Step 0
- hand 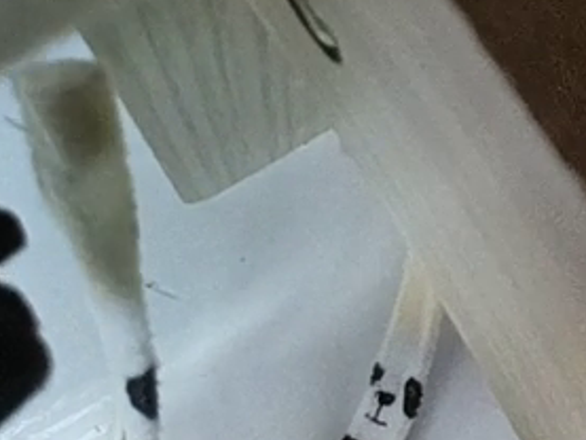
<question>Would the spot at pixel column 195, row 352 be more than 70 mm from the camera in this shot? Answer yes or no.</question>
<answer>Yes.</answer>
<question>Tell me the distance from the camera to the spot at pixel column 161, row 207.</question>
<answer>Close to 150 mm.</answer>
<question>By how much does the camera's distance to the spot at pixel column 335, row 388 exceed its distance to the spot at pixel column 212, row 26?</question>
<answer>Depth difference is 56 mm.</answer>
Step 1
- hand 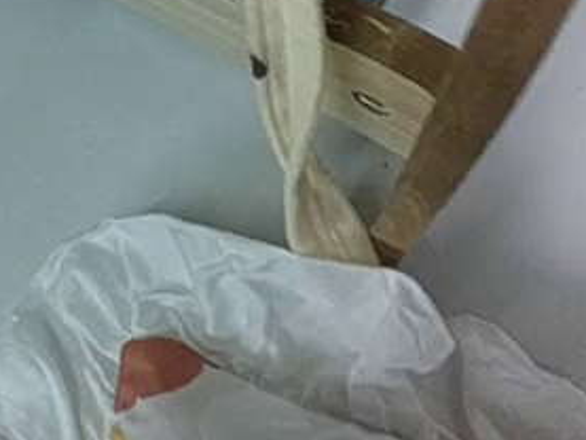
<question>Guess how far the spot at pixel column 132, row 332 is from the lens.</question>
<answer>The camera is 230 mm from the spot at pixel column 132, row 332.</answer>
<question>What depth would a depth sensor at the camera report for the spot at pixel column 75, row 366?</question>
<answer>It's about 233 mm away.</answer>
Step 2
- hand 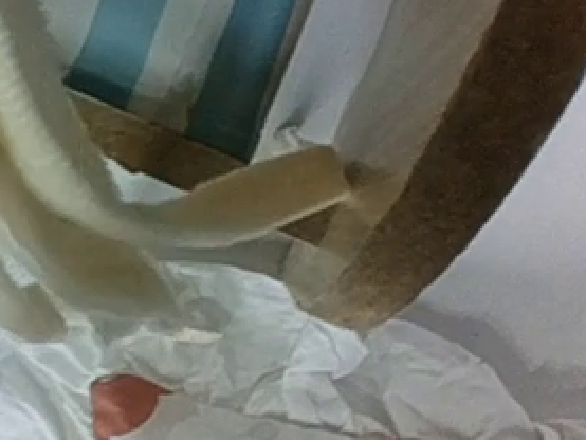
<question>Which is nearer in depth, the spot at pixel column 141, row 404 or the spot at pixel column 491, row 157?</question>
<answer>Looks like the spot at pixel column 491, row 157.</answer>
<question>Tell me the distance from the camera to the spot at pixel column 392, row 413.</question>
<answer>It's about 276 mm away.</answer>
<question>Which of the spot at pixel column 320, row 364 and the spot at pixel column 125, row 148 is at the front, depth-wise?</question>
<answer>The spot at pixel column 125, row 148 is nearer the lens.</answer>
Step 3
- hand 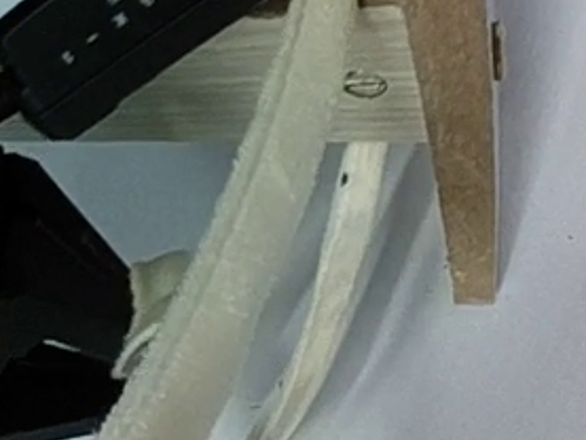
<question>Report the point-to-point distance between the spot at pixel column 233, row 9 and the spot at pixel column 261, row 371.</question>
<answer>147 mm or so.</answer>
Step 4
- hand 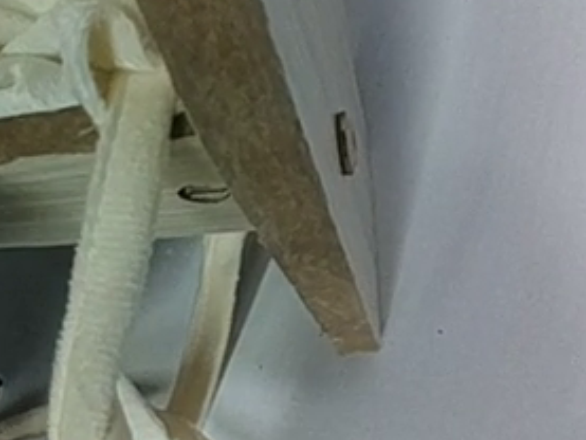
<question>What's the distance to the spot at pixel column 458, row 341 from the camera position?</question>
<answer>Estimated at 216 mm.</answer>
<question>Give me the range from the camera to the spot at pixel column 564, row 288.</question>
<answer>215 mm, roughly.</answer>
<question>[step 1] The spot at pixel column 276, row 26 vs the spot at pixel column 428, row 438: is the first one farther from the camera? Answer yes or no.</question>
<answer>No.</answer>
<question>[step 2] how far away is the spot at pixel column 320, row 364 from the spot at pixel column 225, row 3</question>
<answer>Best guess: 148 mm.</answer>
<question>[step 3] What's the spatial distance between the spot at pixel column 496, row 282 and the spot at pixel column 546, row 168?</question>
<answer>I'd say 47 mm.</answer>
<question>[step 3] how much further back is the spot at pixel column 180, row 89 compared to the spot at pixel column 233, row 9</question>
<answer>The spot at pixel column 180, row 89 sits 57 mm further back.</answer>
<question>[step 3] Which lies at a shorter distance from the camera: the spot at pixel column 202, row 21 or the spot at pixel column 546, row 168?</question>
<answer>I'd say the spot at pixel column 202, row 21.</answer>
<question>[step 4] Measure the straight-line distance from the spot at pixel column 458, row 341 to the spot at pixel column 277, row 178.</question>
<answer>121 mm or so.</answer>
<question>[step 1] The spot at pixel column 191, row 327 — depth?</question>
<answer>It's 225 mm away.</answer>
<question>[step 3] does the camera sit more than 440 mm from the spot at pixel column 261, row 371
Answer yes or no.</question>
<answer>No.</answer>
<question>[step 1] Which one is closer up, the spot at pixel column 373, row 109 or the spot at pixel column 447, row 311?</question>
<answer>Should be the spot at pixel column 373, row 109.</answer>
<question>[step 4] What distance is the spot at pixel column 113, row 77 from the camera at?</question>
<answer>Its depth is about 121 mm.</answer>
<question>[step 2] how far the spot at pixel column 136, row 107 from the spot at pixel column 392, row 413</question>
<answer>It comes to 156 mm.</answer>
